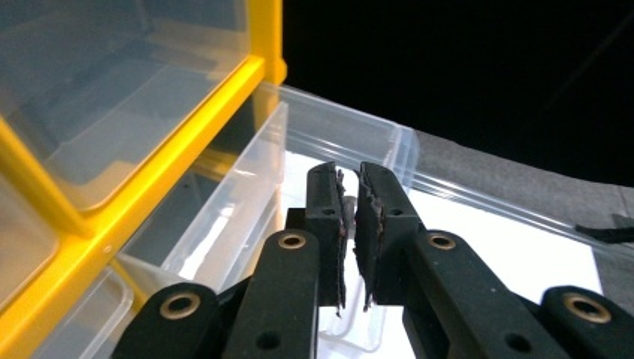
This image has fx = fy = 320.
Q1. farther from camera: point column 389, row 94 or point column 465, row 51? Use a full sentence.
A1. Of point column 389, row 94 and point column 465, row 51, the more distant from the viewpoint is point column 389, row 94.

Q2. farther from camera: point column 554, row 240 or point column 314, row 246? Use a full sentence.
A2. As for point column 554, row 240 and point column 314, row 246, the farther away is point column 554, row 240.

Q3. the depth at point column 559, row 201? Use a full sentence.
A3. Relative to the camera, point column 559, row 201 sits at a depth of 125.4 centimetres.

